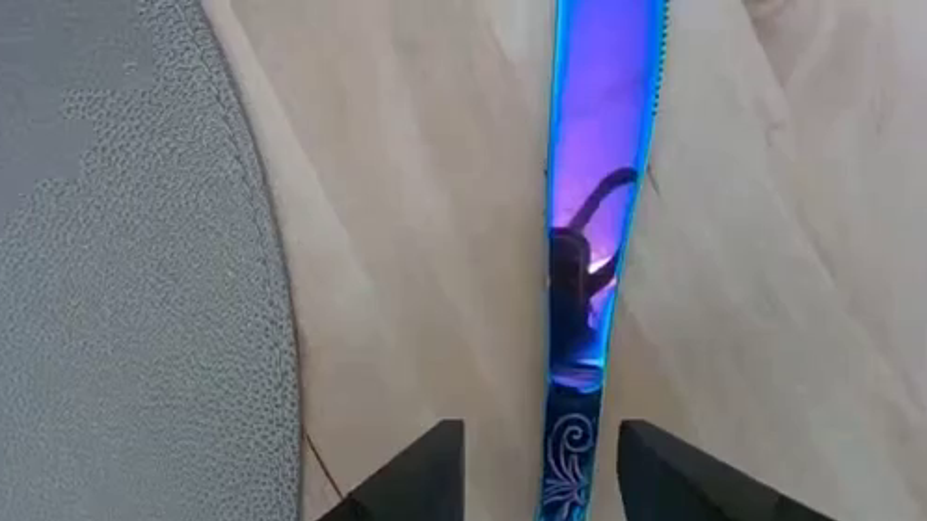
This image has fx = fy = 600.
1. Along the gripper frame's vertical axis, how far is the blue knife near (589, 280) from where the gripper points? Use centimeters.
2.6 up
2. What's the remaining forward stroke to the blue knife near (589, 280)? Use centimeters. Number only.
1.6
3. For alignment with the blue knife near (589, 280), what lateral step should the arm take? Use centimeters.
0.9 to the right
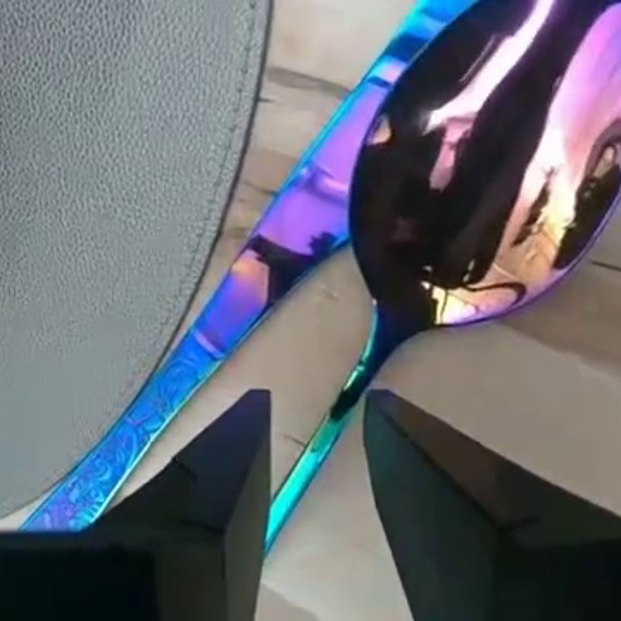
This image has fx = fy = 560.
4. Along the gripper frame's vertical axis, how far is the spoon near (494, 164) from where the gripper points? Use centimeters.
4.6 up
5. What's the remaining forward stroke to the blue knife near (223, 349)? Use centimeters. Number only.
2.7
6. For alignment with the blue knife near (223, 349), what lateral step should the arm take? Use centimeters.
2.0 to the left
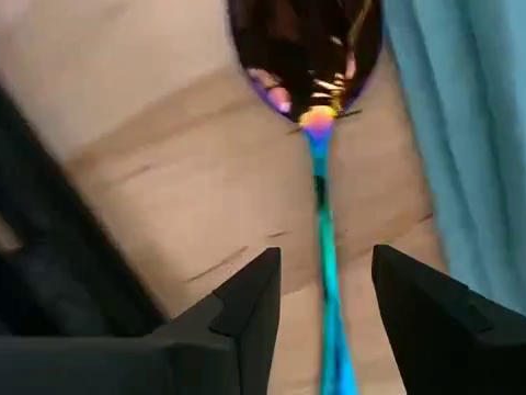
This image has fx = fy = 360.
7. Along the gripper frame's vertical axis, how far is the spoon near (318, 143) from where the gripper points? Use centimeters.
3.2 up
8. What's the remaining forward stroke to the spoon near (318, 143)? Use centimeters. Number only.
2.6
